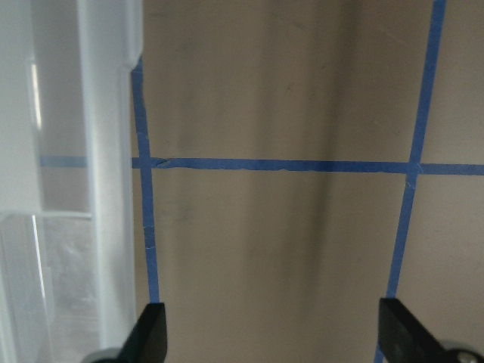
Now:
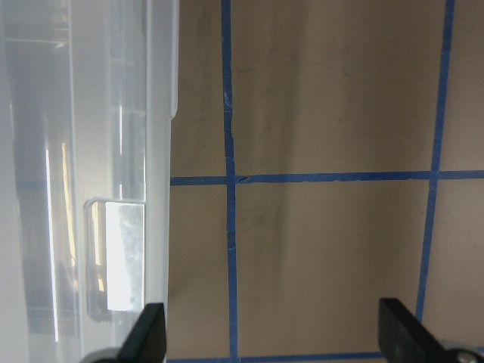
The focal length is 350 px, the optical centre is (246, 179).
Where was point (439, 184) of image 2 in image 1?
[418, 180]
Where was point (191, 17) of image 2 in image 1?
out of view
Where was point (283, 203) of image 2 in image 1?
[215, 195]
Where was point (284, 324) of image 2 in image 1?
[218, 336]
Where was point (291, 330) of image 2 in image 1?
[226, 342]
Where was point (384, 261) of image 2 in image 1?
[342, 270]
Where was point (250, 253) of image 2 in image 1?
[174, 254]
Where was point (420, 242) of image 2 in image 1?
[388, 250]
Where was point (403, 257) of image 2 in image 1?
[366, 267]
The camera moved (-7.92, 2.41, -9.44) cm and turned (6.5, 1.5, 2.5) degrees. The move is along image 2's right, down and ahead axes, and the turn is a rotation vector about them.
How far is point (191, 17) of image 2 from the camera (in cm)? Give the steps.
In image 1: out of view, so can't triangulate
Estimated depth ≈ 36.2 cm
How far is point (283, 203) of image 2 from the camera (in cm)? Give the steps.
In image 1: (215, 195)
Lens distortion: small
Without the rotation = (215, 195) rotated by (-6.5, -1.5, -2.5) degrees = (207, 237)
Shift in x = 207 − 283 = -76 px
Pixels from centre = 207 − 246 = -39 px
Depth = (focal length × move right − pixels from centre × move ahead) / shift = (350 × (-7.92) − (-39) × (-9.44)) / (-76) = (-2772 − 368.16) / (-76) = -3140.16 / (-76) = 41.3 cm
